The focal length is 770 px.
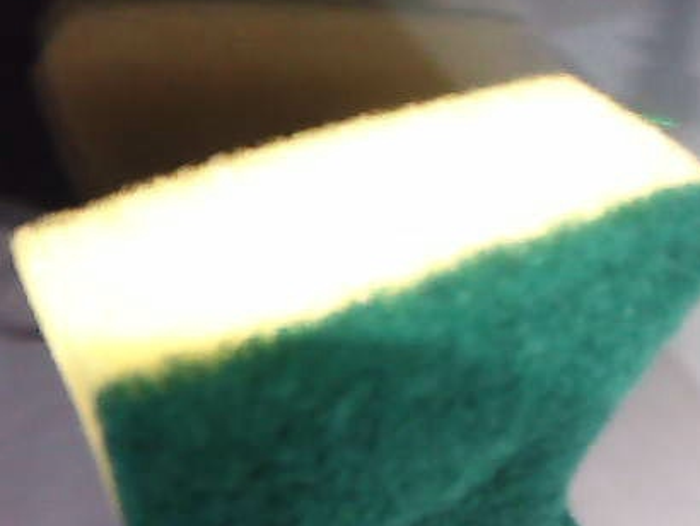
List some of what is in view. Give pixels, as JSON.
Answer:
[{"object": "sponge", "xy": [386, 386]}]

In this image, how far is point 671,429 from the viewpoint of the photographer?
0.678 meters

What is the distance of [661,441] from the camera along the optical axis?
2.195 ft

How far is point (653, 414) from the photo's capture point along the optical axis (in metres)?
0.693

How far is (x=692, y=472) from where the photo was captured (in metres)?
0.638
